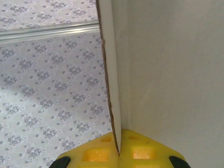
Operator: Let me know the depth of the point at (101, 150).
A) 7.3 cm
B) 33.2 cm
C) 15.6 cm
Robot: A
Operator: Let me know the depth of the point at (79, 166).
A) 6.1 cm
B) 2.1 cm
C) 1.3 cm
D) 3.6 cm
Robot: A
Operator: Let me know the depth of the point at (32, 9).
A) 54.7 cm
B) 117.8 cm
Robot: A
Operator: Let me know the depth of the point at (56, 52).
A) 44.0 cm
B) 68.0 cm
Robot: B
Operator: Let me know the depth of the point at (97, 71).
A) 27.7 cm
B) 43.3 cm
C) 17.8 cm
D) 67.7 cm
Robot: D
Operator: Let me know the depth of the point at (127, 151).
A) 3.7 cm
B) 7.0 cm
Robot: B
